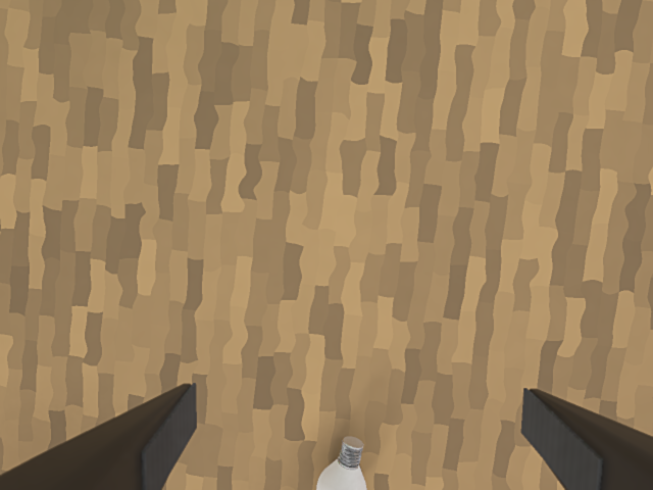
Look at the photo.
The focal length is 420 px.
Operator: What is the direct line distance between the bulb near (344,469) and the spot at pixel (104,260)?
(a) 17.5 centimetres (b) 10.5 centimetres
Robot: a
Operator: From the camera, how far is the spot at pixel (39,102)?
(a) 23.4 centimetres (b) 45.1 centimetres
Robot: a
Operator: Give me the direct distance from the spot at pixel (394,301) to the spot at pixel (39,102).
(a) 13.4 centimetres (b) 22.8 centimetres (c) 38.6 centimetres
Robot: b
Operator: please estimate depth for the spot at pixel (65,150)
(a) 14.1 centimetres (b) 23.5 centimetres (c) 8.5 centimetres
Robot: b
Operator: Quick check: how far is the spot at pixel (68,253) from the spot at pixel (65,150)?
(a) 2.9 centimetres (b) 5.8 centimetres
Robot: b
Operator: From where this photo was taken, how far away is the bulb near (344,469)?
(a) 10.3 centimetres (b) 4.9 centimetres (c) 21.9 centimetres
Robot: c
